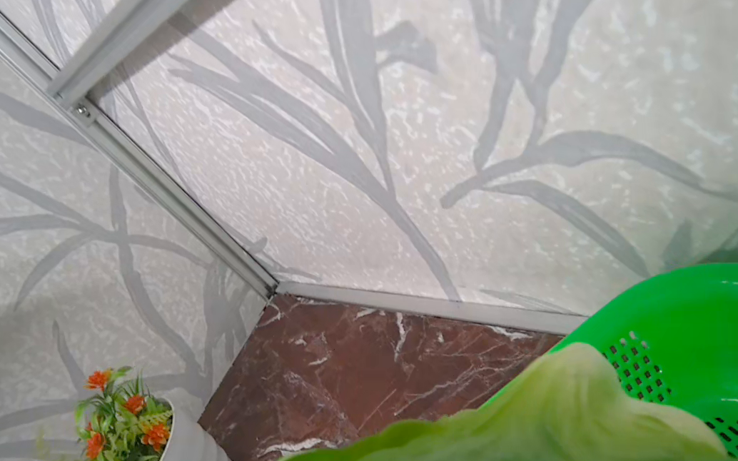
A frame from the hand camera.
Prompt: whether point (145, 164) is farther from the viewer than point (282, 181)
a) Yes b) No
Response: a) Yes

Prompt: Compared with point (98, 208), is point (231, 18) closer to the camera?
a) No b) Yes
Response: b) Yes

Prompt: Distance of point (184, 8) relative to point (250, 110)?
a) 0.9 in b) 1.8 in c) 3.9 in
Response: c) 3.9 in

